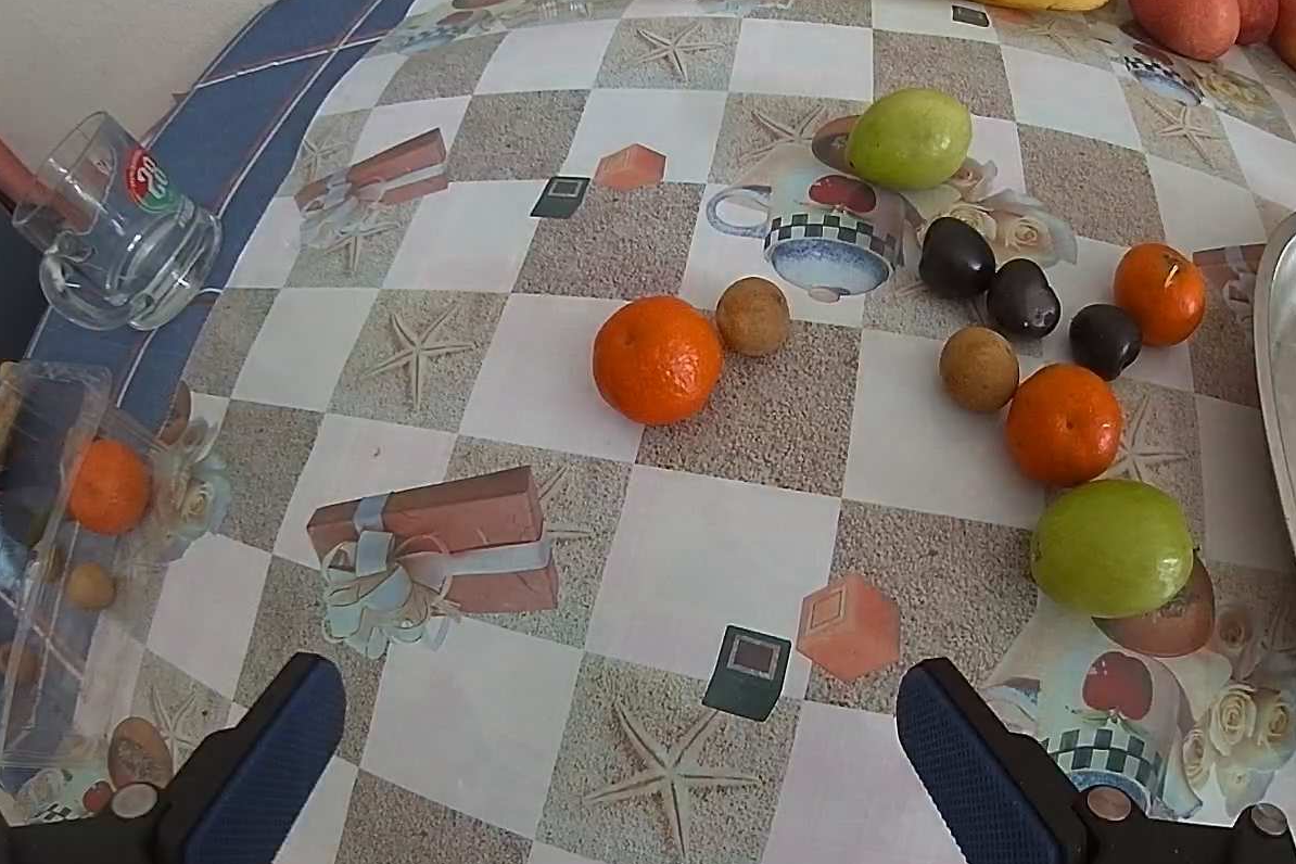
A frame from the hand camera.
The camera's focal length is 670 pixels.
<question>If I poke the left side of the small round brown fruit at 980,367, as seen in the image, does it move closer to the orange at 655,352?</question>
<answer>No.</answer>
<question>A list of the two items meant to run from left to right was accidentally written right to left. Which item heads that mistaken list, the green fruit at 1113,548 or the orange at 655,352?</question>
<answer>The green fruit.</answer>
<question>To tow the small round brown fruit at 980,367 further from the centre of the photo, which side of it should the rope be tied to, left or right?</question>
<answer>Right.</answer>
